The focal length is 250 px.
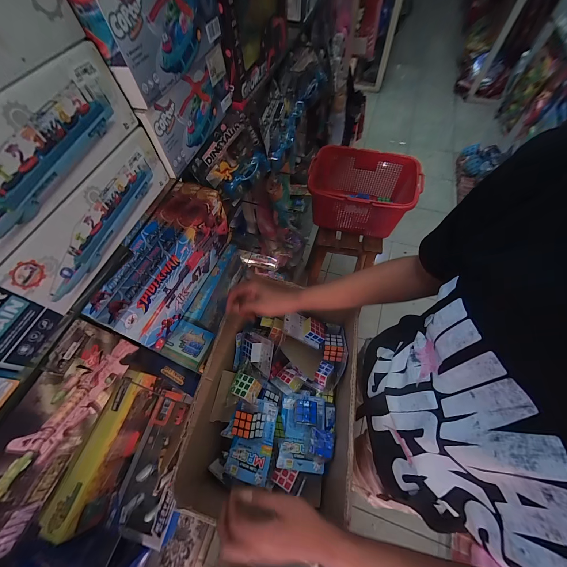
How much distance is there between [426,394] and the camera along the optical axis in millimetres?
333

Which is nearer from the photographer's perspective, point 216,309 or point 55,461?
point 55,461

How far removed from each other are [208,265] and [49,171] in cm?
51.2

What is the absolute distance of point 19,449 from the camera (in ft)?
1.460

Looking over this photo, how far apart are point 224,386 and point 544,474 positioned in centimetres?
55.5

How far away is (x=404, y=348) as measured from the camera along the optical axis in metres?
0.401

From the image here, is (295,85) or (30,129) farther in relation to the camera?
(295,85)

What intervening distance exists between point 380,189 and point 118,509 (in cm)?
143.2

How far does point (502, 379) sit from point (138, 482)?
3.069 ft

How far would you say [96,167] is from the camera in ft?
0.911

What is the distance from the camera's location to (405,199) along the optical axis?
101.7cm

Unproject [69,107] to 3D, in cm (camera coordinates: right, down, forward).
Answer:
(-20.4, -16.8, 24.2)

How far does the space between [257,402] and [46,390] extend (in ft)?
1.375

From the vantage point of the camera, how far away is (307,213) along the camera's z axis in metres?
1.823

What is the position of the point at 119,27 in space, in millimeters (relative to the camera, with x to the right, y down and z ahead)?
(-160, -250, 248)

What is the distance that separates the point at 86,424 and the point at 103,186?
0.561 metres

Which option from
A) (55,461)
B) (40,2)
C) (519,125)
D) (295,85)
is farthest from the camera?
(519,125)

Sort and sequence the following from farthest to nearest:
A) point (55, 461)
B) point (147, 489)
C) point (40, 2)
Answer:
point (147, 489), point (55, 461), point (40, 2)

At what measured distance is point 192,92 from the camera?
37.0 centimetres

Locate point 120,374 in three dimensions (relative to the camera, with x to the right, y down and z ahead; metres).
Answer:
(-0.404, 0.225, 0.627)

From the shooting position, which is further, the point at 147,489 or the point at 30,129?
the point at 147,489

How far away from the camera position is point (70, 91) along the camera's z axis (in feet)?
0.783

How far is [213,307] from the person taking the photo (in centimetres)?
82.5
